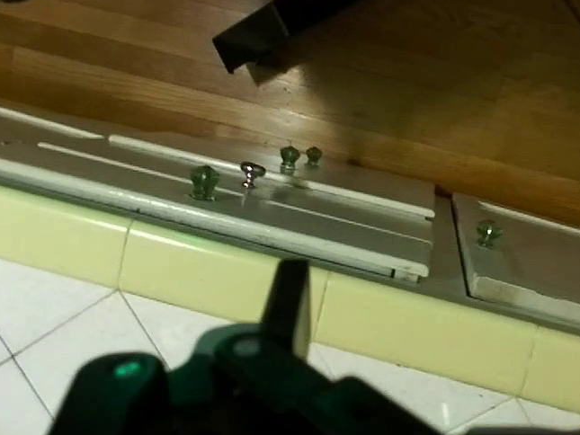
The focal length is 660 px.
- Depth reading at point (x=390, y=128) in m? Use a full sentence.
- The z-distance from the camera to point (x=390, y=128) is 1.34 m.
- How much further from the camera does point (x=535, y=155) appear to be than point (x=254, y=271) in m? Use a full sentence.
- In this image, point (x=535, y=155) is behind point (x=254, y=271) by roughly 0.79 m.
- Say which is more distant from the camera: point (x=54, y=347) or point (x=445, y=31). Use a full sentence.
- Of point (x=54, y=347) and point (x=445, y=31), the one sitting further away is point (x=445, y=31).
- Depth reading at point (x=212, y=110) in m? Use a full sentence.
- Point (x=212, y=110) lies at roughly 1.42 m from the camera.
- Point (x=140, y=64) is how far from the camera in m? Use a full sentence.
- From the viewpoint of this photo, point (x=140, y=64) is 1.45 m away.
